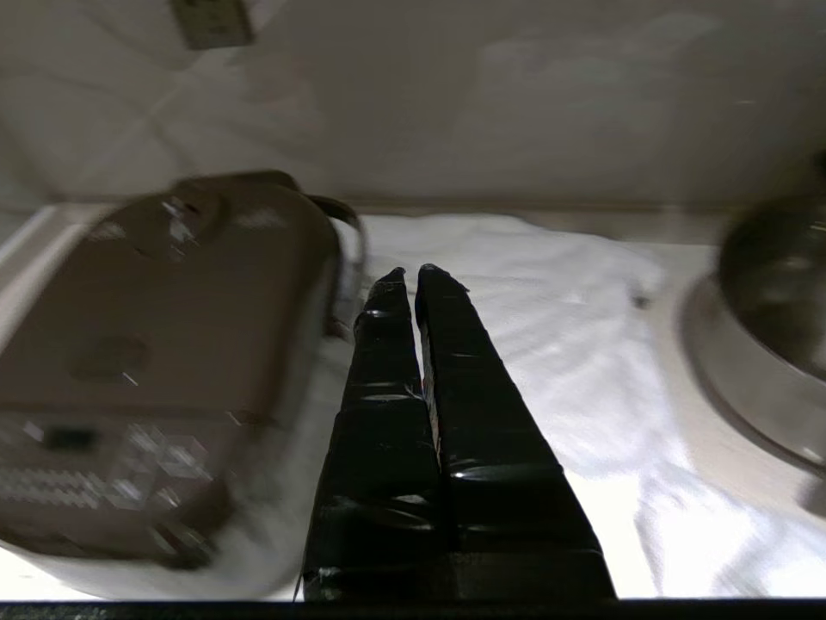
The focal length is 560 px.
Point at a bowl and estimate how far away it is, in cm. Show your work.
Position in the image: (804, 328)
Edges: (804, 198), (804, 458)
Size in the image = 458 - 198 = 260 px
Real size ≈ 23.0 cm
Distance = focal length * real size / size in the image = 560 * 23.0 / 260 = 49.5 cm
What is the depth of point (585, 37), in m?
0.530
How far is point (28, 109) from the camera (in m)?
0.803
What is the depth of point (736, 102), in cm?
53.5
